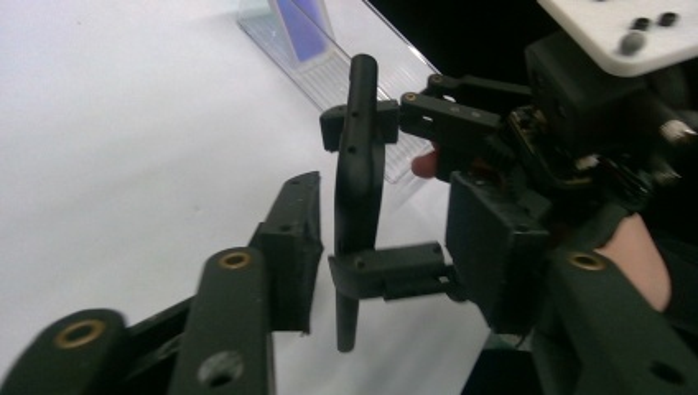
| the spot at (223, 73) observed depth (cm) | 34.6 |
| distance camera to the spot at (437, 306) (cm) | 32.2 |
| camera-to-spot at (35, 74) distance (cm) | 26.7 |
| the spot at (545, 125) camera distance (cm) | 15.9 |
| measured depth of the spot at (310, 97) (cm) | 37.9 |
